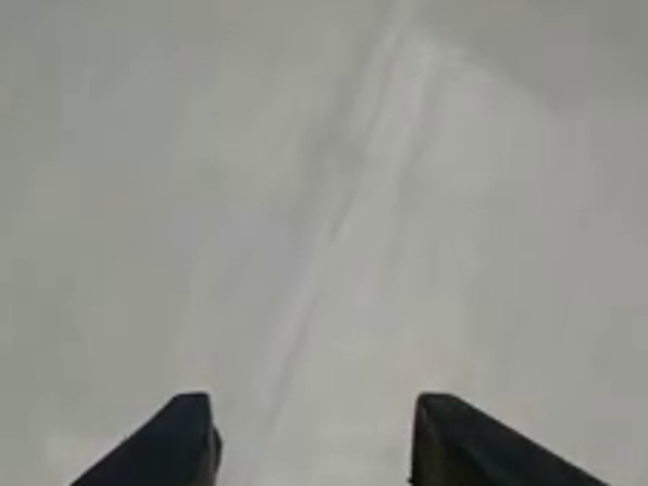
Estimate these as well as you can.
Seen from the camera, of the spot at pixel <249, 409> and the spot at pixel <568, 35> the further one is the spot at pixel <568, 35>.
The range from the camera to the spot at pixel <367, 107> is 32.4cm.
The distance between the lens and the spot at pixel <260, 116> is 32.2cm.
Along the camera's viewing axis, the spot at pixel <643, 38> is 35.3cm out.
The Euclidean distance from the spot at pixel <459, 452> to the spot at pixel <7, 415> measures 16.2cm.
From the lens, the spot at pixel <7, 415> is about 22.3cm away.
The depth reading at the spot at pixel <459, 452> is 9.0cm.
